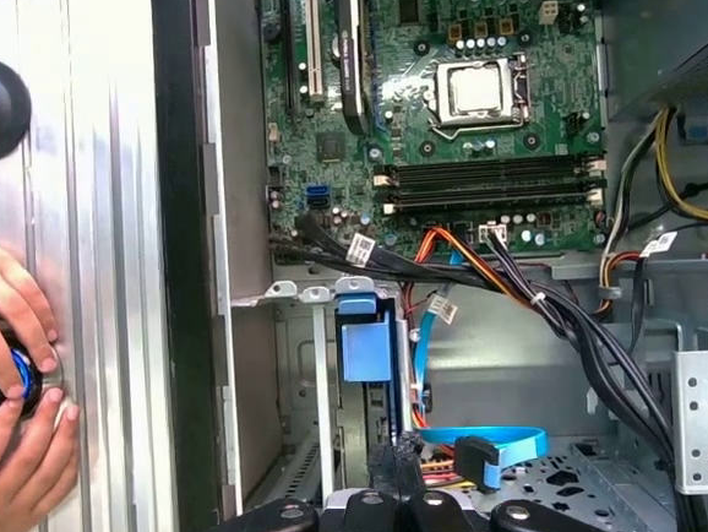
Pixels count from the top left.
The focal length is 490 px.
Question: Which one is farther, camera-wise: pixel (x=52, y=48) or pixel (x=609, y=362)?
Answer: pixel (x=52, y=48)

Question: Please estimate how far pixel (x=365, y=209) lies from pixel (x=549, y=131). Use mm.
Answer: approx. 144mm

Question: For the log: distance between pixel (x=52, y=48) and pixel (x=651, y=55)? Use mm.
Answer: approx. 454mm

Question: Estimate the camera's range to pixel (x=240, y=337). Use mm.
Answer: approx. 297mm

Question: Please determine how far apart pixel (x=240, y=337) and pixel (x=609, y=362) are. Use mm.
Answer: approx. 216mm

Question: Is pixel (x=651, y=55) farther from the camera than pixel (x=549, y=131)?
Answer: no

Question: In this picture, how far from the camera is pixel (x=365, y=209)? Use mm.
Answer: approx. 359mm

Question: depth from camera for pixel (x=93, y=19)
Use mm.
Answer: approx. 408mm

